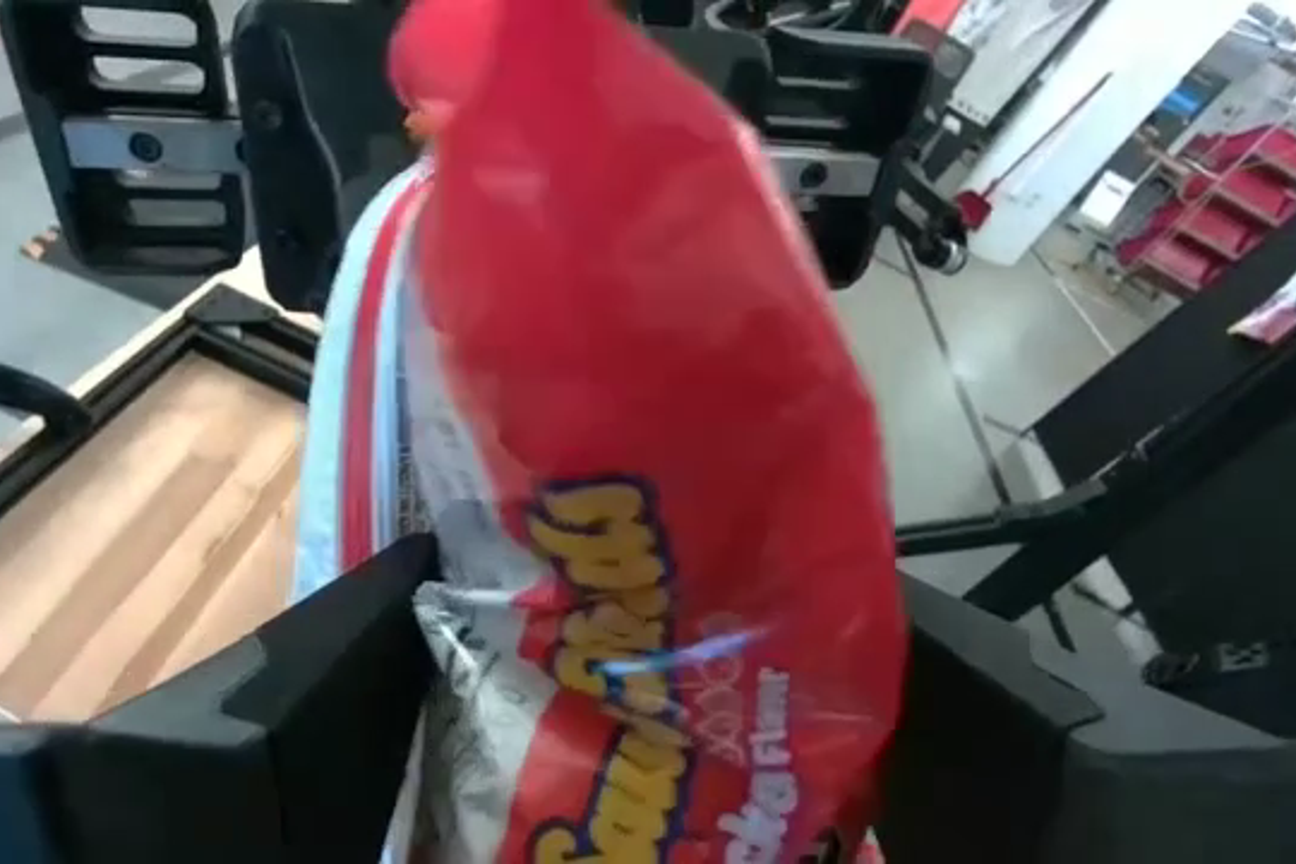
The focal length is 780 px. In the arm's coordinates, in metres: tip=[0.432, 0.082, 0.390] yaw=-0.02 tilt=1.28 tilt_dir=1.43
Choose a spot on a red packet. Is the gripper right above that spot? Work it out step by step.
Red packet: at (620, 361)
Where the gripper would land: below the image
Offset right in the image: about -0.023 m
Offset up in the image: about -0.021 m, after correcting for the viewing angle (in raw pixels, the point is above the landing spot)
Image right, in the arm's axes = (cos(yaw), sin(yaw)) = (cos(-0.02), sin(-0.02)) = (1.000, -0.020)
Image up, in the arm's axes = (-sin(yaw), cos(yaw)) = (0.020, 1.000)
Move = offset right * image right + offset up * image up = -0.023 * (1.000, -0.020) + (-0.021) * (0.020, 1.000) = (-0.023, -0.021) m
New position = tip + move = (0.432, 0.082) + (-0.023, -0.021) = (0.409, 0.061) m
Length of the move = sqrt((-0.023)^2 + (-0.021)^2) = 0.031 m
Lined up (within 0.02 m)? 0.031 >= 0.02, so no
